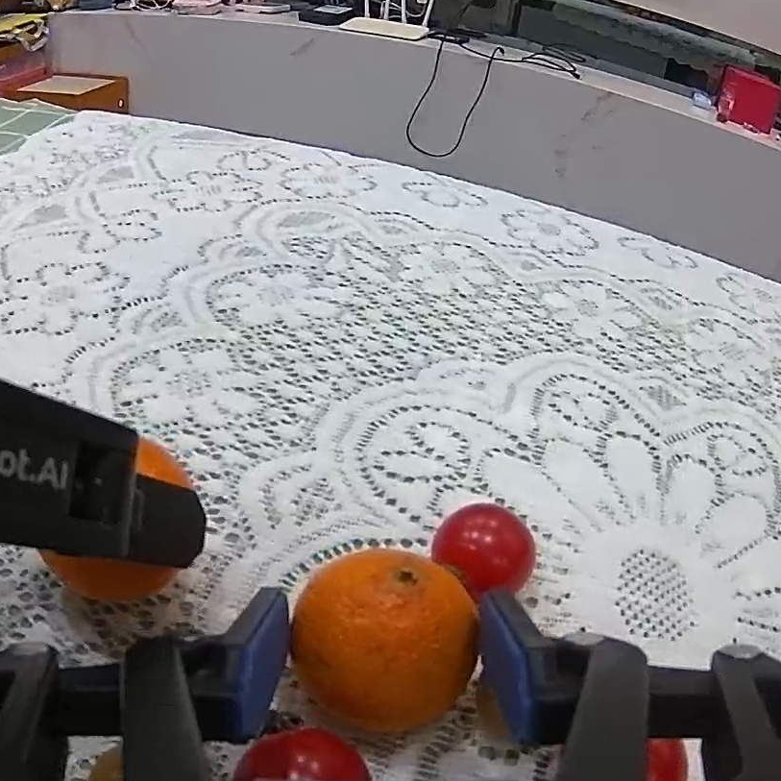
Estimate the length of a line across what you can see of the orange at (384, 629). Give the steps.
Real size ≈ 3.7 cm
Opposite edges: (384, 549), (384, 731)
Apparent size = 731 - 549 = 182 px
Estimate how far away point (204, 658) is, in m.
0.10
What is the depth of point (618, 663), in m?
0.09
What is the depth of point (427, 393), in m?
0.28
